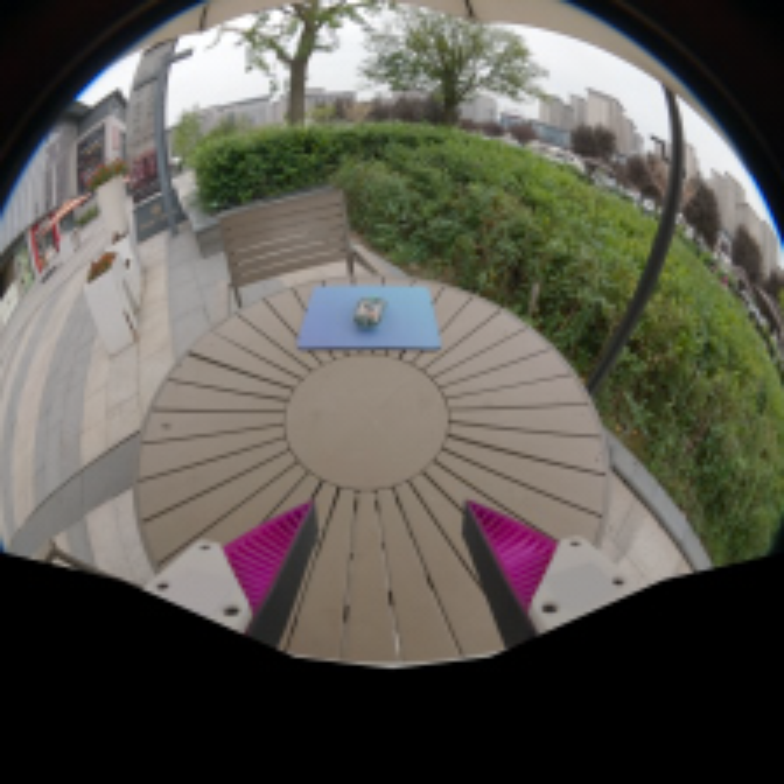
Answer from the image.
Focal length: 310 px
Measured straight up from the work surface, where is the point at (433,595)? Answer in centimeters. Its height is 0.0 centimetres.
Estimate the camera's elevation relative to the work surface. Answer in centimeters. The camera is at 37.7 centimetres.
